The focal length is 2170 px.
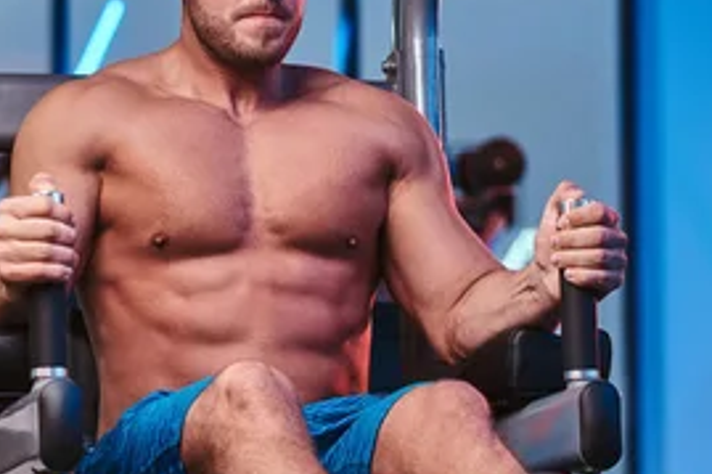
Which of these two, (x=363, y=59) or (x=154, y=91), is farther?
(x=363, y=59)

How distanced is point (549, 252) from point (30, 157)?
28.6 inches

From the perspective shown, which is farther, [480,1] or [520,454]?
[480,1]

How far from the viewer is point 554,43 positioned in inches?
304

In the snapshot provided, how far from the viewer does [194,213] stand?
2.68 m

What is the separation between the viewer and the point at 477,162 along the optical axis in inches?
204

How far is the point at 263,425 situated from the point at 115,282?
54cm

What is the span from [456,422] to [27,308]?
0.47 m

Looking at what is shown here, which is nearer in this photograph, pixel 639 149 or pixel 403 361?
pixel 403 361

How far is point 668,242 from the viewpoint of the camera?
749cm

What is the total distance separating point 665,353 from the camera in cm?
749

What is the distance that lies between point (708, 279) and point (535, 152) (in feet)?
2.44

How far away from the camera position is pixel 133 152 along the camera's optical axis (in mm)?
2702

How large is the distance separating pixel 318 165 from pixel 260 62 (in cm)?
15

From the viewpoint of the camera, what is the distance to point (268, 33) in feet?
9.00

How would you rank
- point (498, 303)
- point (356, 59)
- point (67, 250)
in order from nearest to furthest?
point (67, 250), point (498, 303), point (356, 59)

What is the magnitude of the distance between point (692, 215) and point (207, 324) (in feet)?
16.5

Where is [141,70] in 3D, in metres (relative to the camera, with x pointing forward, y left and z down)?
(2.84, 0.28, -0.22)

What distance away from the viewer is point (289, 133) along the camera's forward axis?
2.78 metres

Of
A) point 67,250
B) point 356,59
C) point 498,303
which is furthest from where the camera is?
point 356,59

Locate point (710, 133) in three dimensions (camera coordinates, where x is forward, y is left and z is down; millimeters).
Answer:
(7553, -1229, -358)

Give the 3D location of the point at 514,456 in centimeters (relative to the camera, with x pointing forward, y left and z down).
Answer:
(221, -16, 22)

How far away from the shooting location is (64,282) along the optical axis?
7.31 feet
